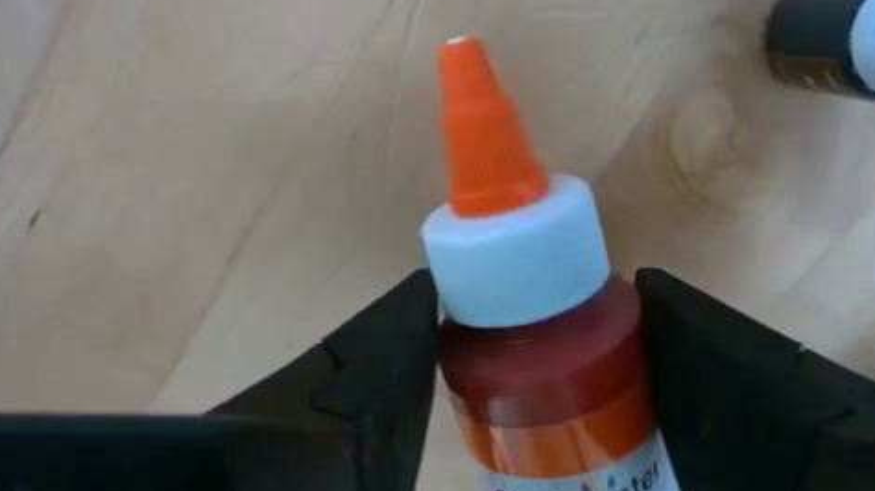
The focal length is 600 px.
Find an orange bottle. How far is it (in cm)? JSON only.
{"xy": [539, 333], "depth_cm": 8.6}
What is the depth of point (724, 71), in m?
0.104
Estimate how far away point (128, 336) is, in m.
0.118
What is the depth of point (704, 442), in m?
0.077
